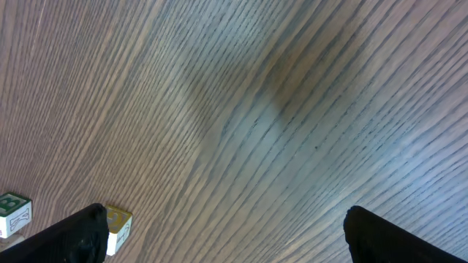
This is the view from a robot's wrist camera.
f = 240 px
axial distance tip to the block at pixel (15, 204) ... 127 millimeters.
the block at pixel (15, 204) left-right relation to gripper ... Left.
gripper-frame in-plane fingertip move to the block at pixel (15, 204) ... Left 238 millimeters and down 109 millimeters.
